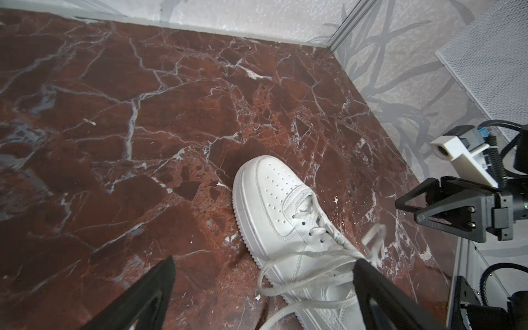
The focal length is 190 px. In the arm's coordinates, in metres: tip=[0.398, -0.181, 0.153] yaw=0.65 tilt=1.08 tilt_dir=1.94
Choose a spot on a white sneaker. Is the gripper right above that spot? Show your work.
White sneaker: at (305, 256)
Where the gripper would land: (201, 279)
Gap right in the image ≈ 0.099 m
Gap up in the image ≈ 0.020 m
Image right, in the arm's axes = (cos(yaw), sin(yaw)) = (cos(0.65), sin(0.65)) = (0.796, 0.605)
Image up, in the arm's axes = (-sin(yaw), cos(yaw)) = (-0.605, 0.796)
Move = gap right · image right + gap up · image up = 0.099 · (0.796, 0.605) + 0.020 · (-0.605, 0.796) = (0.067, 0.076) m
New position = tip + move = (0.398, -0.181) + (0.067, 0.076) = (0.465, -0.105) m
Distance to move = √(0.067² + 0.076²) = 0.101 m
Lined up (within 0.02 m)? 0.101 ≥ 0.02, so no
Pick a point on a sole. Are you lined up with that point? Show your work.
Sole: at (250, 237)
Where the gripper would land: (201, 279)
Gap right in the image ≈ 0.050 m
Gap up in the image ≈ 0.041 m
Image right, in the arm's axes = (cos(yaw), sin(yaw)) = (cos(0.65), sin(0.65)) = (0.796, 0.605)
Image up, in the arm's axes = (-sin(yaw), cos(yaw)) = (-0.605, 0.796)
Move = gap right · image right + gap up · image up = 0.050 · (0.796, 0.605) + 0.041 · (-0.605, 0.796) = (0.015, 0.063) m
New position = tip + move = (0.398, -0.181) + (0.015, 0.063) = (0.413, -0.118) m
Distance to move = √(0.015² + 0.063²) = 0.065 m
Lined up (within 0.02 m)? 0.065 ≥ 0.02, so no
